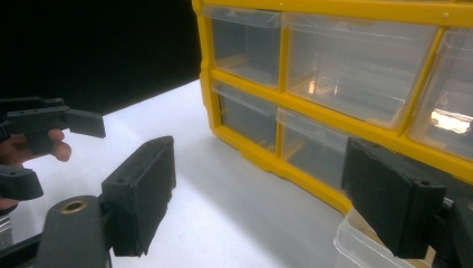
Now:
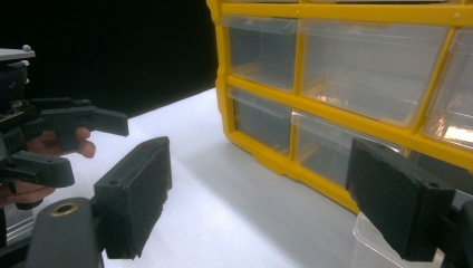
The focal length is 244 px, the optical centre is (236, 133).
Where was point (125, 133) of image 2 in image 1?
[102, 134]
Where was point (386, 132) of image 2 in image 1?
[372, 133]
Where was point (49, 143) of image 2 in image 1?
[20, 145]
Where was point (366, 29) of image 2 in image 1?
[352, 26]
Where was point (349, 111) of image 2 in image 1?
[335, 109]
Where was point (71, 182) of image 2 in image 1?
[40, 193]
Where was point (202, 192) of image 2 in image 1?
[187, 191]
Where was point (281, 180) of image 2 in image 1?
[267, 177]
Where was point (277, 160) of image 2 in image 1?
[263, 156]
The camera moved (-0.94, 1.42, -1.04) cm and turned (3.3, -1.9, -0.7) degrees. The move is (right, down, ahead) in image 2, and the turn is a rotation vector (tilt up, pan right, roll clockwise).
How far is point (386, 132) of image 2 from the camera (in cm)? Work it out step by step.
Match in image 1: (372, 133)
Lens distortion: small
With the camera's turn undone = (372, 133) rotated by (-3.3, 1.9, 0.7) degrees = (383, 149)
Disparity in y = 149 - 132 = 17 px
Pixels from centre = 149 - 133 = 16 px
Depth = (focal length × move down - pixels from centre × move ahead) / disparity = (244 × 1.42 - 16 × (-1.04)) / 17 = (346.48 - (-16.64)) / 17 = 363.12 / 17 = 21.4 cm
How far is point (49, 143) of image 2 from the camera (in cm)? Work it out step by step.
Match in image 1: (20, 145)
Lens distortion: small
With the camera's turn undone = (20, 145) rotated by (-3.3, 1.9, 0.7) degrees = (33, 156)
Disparity in x = 33 - 49 = -16 px
Pixels from centre = 33 - 236 = -203 px
Depth = (focal length × move right - pixels from centre × move ahead) / disparity = (244 × (-0.94) - (-203) × (-1.04)) / (-16) = (-229.36 - 211.12) / (-16) = -440.48 / (-16) = 27.5 cm
